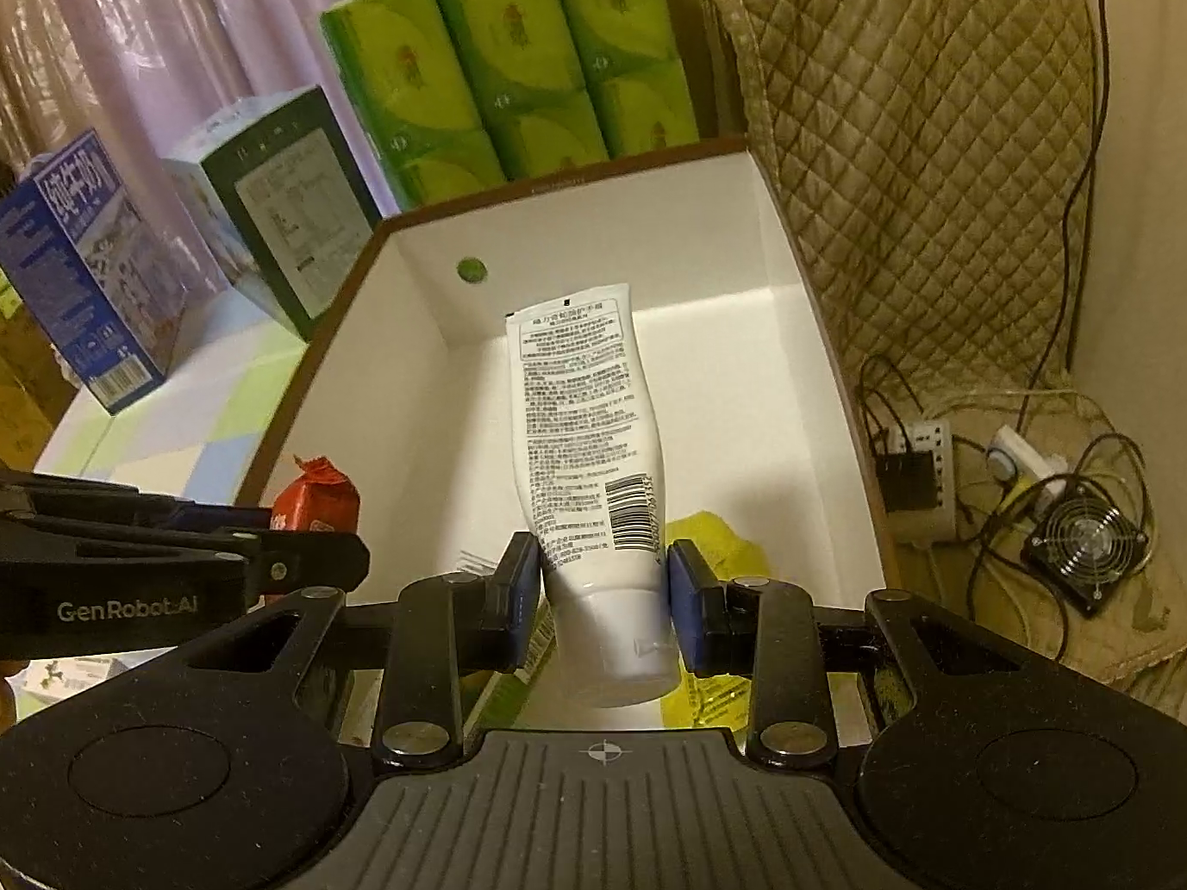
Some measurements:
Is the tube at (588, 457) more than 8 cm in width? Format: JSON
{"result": false}
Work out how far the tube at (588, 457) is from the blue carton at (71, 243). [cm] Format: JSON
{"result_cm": 63.2}
